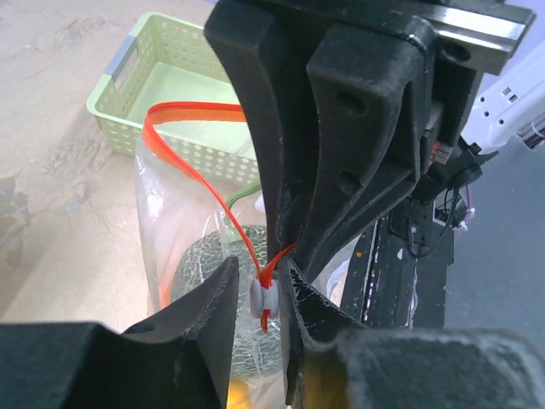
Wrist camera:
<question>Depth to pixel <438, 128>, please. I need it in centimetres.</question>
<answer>Approximately 11.9 cm.</answer>
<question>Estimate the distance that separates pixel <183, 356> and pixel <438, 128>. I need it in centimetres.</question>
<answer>I get 11.1 cm.</answer>
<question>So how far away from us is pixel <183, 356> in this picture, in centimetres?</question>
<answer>Looks like 6.0 cm.</answer>
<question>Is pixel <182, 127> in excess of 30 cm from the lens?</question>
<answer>yep</answer>
